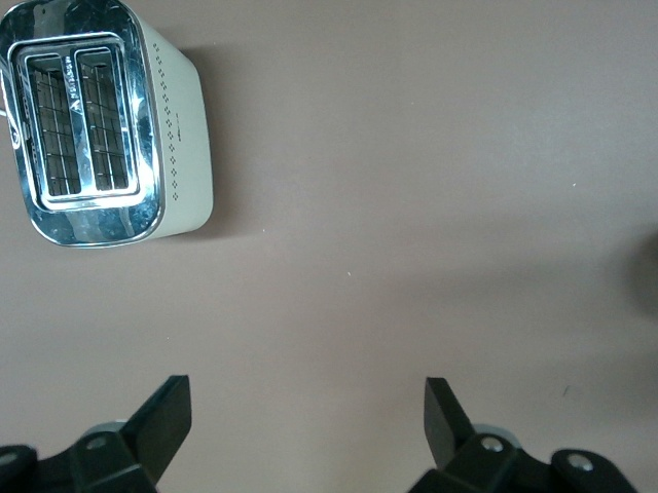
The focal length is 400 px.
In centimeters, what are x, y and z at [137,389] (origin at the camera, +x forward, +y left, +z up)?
(62.5, 30.8, -22.0)

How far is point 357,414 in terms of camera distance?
2.013 feet

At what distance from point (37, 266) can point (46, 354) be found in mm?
142

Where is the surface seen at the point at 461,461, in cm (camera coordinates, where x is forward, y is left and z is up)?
(9.8, -3.2, -5.3)

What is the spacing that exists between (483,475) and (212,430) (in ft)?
2.055

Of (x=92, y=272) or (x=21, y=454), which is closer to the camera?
(x=21, y=454)

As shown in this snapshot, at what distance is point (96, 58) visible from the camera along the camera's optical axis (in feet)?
1.330

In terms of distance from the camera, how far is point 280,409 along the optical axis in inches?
24.34

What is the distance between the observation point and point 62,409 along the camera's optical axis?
634mm

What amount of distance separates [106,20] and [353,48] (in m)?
0.302

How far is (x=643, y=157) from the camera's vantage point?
0.548 meters

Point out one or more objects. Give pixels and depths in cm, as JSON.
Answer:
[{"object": "toaster", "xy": [104, 123], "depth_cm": 42.6}]

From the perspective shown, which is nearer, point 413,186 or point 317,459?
point 413,186

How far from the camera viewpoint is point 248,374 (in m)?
0.613

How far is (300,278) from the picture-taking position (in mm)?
591

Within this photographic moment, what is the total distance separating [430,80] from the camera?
1.798 feet

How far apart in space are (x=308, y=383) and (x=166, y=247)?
11.78 inches

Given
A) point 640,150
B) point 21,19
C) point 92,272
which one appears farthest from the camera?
point 92,272
